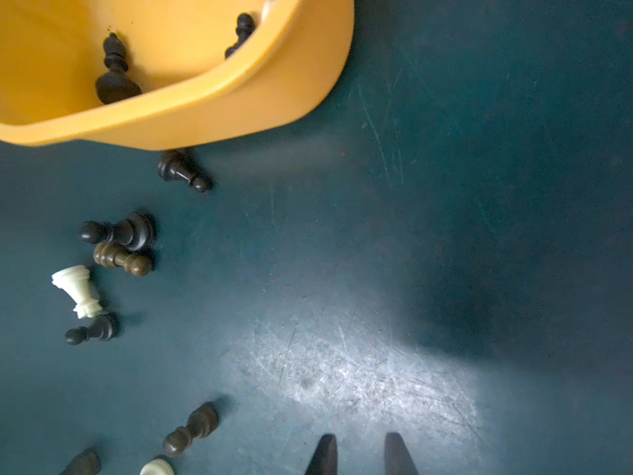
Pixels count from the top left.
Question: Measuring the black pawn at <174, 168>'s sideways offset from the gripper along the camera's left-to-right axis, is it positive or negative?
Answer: negative

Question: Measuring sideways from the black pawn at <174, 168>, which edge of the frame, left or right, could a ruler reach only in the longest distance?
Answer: right

